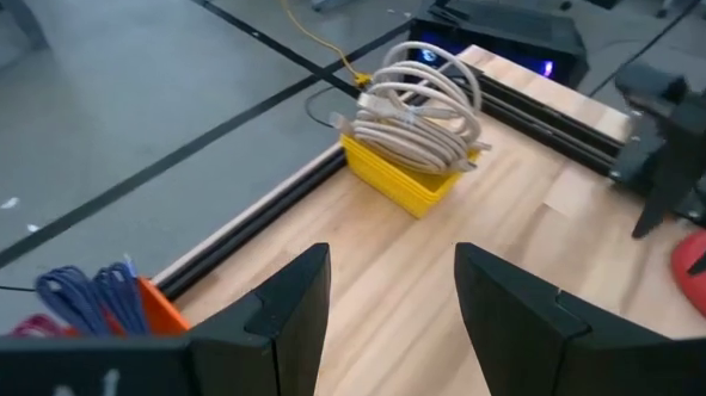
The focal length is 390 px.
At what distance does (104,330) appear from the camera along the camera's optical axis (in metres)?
0.331

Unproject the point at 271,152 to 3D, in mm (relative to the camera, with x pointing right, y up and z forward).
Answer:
(-373, 212, 1786)

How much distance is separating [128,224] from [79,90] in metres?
0.985

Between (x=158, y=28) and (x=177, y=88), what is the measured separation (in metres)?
0.689

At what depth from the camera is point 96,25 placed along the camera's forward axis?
93.85 inches

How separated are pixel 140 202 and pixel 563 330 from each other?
1.741 m

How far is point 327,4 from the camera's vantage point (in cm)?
274.0

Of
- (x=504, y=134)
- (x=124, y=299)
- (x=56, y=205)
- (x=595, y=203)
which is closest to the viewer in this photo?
(x=124, y=299)

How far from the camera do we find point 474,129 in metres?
0.439

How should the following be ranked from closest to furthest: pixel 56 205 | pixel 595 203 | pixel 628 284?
1. pixel 628 284
2. pixel 595 203
3. pixel 56 205

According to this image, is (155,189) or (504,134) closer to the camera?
(504,134)

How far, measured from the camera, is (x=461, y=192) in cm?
55.1

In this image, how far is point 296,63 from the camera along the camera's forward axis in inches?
89.35

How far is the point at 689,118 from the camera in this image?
23.7 cm

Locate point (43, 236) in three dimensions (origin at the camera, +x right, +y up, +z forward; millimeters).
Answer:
(-1136, -142, 1428)

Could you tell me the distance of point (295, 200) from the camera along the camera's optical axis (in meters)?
0.518

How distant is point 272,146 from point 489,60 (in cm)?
121.9

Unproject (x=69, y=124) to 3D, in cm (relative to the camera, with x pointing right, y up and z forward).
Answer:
(-132.2, 34.3, 181.2)

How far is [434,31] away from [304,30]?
152.8cm

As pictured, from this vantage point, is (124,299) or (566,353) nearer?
(566,353)

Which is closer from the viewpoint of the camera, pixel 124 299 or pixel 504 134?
pixel 124 299

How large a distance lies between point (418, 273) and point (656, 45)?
3.244 meters

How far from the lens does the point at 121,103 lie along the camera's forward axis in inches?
76.30
